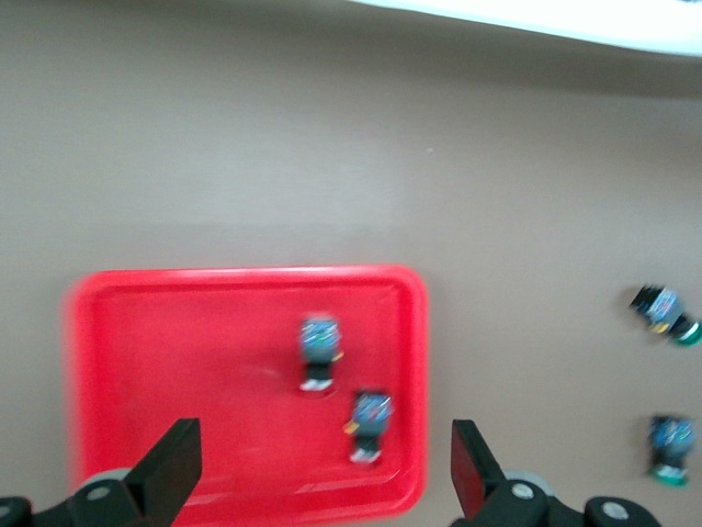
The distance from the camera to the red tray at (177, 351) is 41 centimetres.
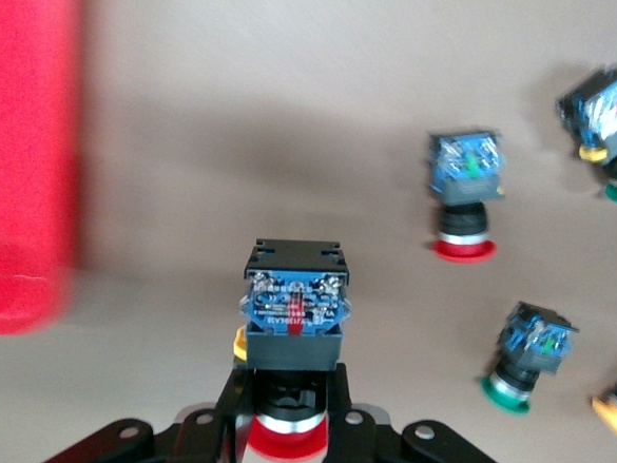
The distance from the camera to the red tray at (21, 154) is 23 centimetres.
